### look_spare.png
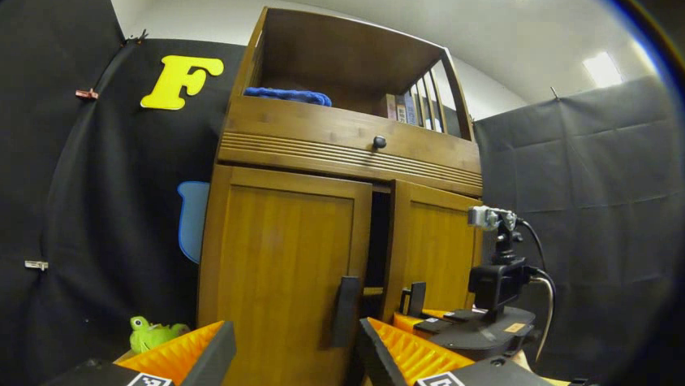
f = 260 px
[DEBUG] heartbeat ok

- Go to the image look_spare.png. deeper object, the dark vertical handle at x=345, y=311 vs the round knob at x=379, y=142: round knob
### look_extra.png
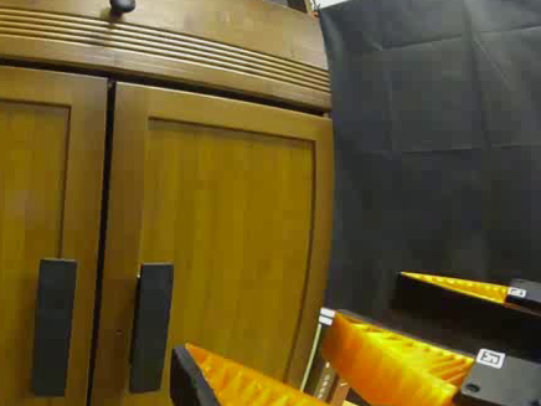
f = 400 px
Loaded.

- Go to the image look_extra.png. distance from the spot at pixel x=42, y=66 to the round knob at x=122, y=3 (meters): 0.11
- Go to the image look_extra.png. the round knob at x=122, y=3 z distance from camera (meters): 0.32
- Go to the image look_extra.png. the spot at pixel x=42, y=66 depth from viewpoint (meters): 0.30
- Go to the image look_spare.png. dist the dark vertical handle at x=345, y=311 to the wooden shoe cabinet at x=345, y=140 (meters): 0.34
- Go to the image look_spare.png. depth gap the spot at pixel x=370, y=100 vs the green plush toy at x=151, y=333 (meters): 0.62
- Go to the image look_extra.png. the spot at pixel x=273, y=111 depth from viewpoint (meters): 0.45
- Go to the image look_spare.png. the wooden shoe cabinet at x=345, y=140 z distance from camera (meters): 0.48
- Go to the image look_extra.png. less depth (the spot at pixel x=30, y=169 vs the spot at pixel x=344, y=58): spot at pixel x=30, y=169
